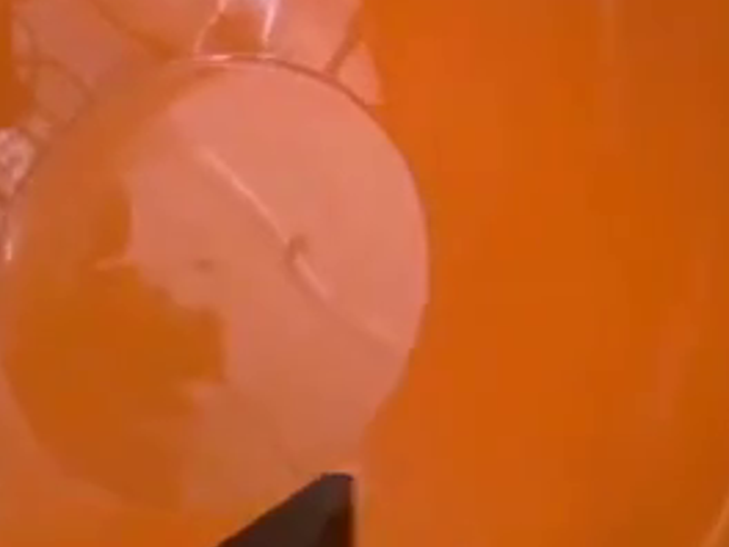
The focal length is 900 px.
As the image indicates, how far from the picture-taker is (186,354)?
178mm

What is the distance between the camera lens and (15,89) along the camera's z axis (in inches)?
7.84

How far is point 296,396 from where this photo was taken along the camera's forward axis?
173 millimetres

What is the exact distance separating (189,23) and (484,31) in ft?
0.222

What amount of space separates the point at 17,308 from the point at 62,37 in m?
0.059

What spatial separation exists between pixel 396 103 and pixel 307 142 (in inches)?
0.79

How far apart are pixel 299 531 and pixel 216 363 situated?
0.095 meters

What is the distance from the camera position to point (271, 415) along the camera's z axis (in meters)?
0.173

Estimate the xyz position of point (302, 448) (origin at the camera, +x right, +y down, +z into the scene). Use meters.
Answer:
(-0.012, 0.034, 0.170)

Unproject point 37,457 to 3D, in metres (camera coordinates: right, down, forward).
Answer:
(-0.063, 0.036, 0.173)

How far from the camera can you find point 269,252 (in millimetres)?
182

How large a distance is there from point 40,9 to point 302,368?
0.315 feet

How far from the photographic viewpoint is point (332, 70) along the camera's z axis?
187mm

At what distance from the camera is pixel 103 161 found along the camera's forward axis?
193 millimetres

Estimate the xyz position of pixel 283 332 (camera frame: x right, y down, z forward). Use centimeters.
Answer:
(-1.6, 1.2, 17.6)

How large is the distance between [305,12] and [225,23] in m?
0.018

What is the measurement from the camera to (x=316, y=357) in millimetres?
174

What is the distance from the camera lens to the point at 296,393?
173 millimetres
